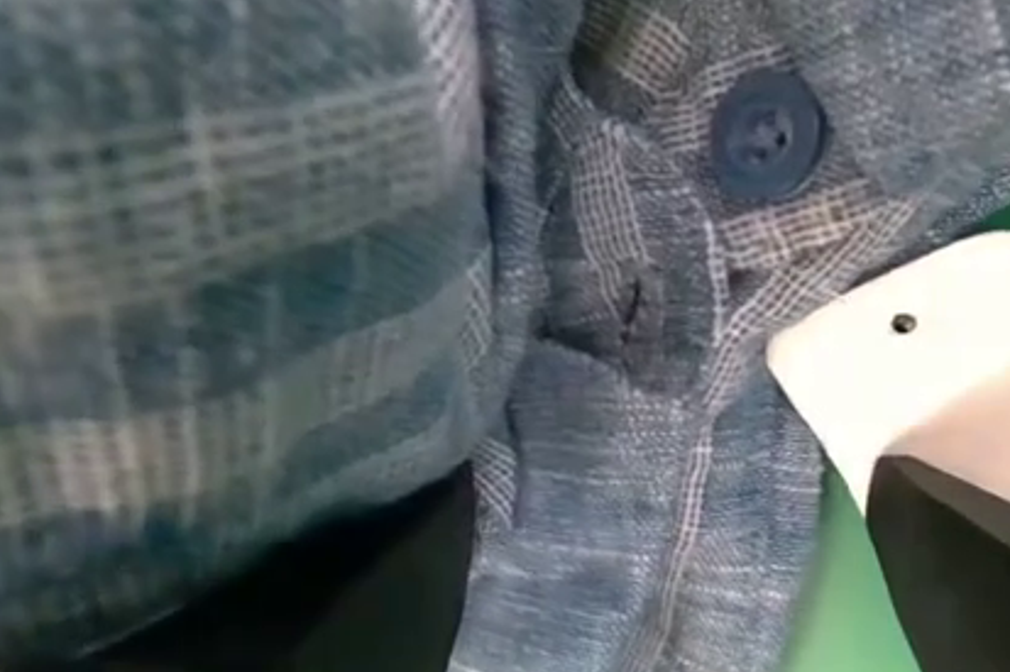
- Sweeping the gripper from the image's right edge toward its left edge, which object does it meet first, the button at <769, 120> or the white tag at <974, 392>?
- The white tag.
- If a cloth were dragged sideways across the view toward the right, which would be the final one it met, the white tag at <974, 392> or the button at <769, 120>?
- The white tag.
